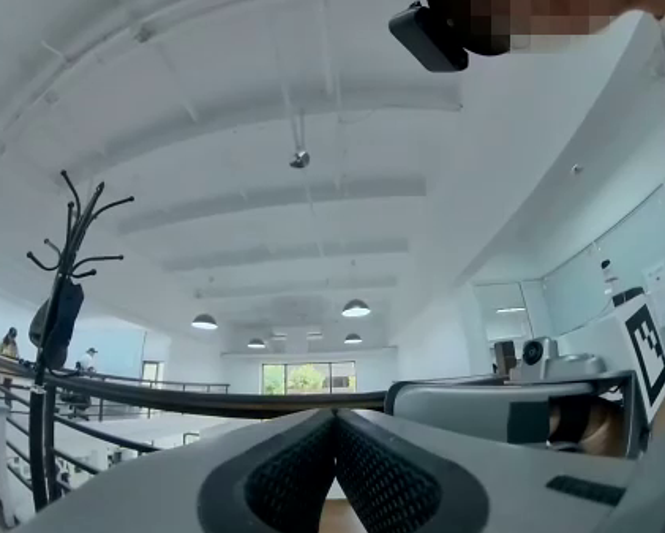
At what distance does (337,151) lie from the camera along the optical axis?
321.4 cm

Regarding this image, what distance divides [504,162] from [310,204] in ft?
9.26

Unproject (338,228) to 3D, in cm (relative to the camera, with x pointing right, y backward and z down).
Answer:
(12.5, -475.4, -75.8)

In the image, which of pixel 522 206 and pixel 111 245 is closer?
pixel 522 206

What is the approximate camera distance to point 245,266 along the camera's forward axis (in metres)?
5.41

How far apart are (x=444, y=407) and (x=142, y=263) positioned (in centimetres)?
656.5

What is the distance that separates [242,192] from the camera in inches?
148.40

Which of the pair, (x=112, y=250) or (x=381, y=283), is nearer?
(x=112, y=250)

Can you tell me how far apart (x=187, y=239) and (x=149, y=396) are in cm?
473.4

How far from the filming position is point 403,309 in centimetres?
652.4

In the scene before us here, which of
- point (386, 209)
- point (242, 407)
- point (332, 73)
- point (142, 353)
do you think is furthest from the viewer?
point (142, 353)

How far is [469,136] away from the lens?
8.590 ft

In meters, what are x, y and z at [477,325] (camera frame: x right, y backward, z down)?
(2.404, -3.501, 0.919)

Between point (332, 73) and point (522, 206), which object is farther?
point (332, 73)

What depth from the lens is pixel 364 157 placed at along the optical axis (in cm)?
337.7

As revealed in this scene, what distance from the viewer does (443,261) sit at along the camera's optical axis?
3.87 meters

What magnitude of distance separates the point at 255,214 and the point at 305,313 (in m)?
3.76

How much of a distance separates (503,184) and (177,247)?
5818 mm

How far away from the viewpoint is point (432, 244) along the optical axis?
4.32 meters

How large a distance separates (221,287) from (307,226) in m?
3.17

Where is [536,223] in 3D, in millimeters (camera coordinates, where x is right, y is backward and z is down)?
(2707, -2640, -642)

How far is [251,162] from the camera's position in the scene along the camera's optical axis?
333.0 cm

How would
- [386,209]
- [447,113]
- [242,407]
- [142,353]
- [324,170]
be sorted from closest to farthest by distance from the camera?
[242,407] < [447,113] < [324,170] < [386,209] < [142,353]
